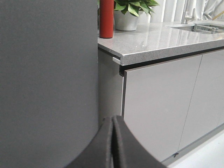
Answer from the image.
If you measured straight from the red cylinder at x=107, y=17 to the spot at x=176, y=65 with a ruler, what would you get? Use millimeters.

Around 389 mm, point to point.

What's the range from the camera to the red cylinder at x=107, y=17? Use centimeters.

79.8 cm, roughly.

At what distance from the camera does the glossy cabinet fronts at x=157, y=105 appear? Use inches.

Its depth is about 33.4 in.

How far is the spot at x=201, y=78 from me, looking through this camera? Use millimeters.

Depth: 981 mm.

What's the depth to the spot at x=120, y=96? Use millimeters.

716 mm or so.

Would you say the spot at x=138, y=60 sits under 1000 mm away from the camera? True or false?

true

